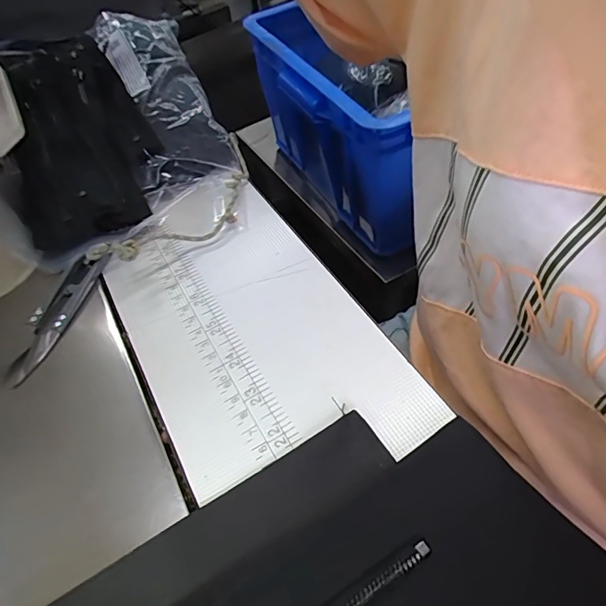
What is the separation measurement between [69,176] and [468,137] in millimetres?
254

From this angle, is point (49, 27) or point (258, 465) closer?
point (258, 465)

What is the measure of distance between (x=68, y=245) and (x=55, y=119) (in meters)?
0.135

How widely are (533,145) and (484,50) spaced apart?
5.5 centimetres

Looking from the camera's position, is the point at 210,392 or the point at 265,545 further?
the point at 210,392

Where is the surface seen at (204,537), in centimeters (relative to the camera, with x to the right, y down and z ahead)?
(-4.0, 9.6, 18.7)

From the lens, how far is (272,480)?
7.79 inches

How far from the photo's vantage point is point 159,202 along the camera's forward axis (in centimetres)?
32.9

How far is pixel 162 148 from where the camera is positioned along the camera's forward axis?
13.26 inches

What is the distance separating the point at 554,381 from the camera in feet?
0.793

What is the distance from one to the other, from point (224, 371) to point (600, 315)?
17.2cm

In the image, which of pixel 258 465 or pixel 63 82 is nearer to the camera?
pixel 258 465

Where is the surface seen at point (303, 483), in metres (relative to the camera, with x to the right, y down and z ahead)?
(0.000, 0.077, 0.196)

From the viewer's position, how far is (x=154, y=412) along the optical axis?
0.232 m

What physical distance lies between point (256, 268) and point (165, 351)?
74mm

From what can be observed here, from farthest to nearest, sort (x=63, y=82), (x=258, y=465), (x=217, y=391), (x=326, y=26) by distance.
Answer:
(x=63, y=82) > (x=326, y=26) > (x=217, y=391) > (x=258, y=465)

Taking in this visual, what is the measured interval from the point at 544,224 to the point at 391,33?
17.4 cm

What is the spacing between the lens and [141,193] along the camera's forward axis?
32.6cm

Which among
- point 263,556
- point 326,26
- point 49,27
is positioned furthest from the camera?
point 49,27

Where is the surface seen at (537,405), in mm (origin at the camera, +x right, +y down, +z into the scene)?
(133, 58, 262)

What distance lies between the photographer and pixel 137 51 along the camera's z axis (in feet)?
1.311

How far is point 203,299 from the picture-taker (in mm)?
272

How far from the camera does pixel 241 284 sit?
0.274m
